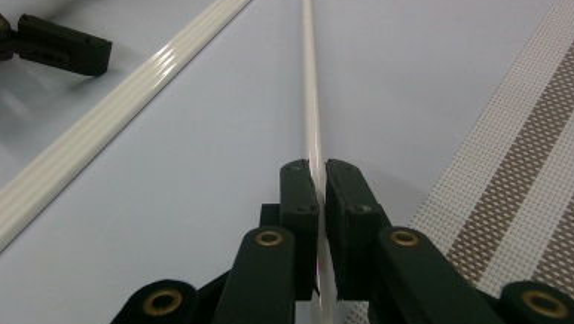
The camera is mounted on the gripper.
Input: Pixel (304, 214): less than 20cm from camera?
Output: yes
Input: Guess how far pixel (34, 113) is from the lens.
Output: about 18.8cm
Input: Straight-line distance, pixel (58, 125) to pixel (304, 214)?
Output: about 16.8cm
Input: Depth reading at pixel (388, 223)?
Output: about 7.8cm
Input: Guess how far pixel (58, 125) is from the lens.
Output: about 17.9cm
